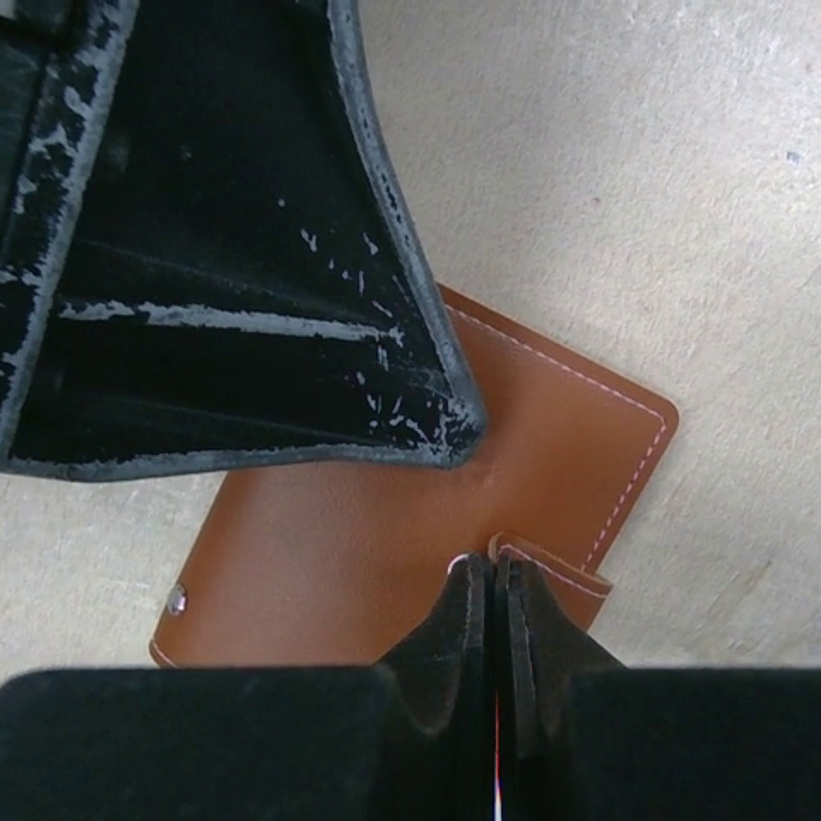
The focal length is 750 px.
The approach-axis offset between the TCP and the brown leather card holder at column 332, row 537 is 1.5 cm.
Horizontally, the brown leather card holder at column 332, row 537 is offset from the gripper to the left.
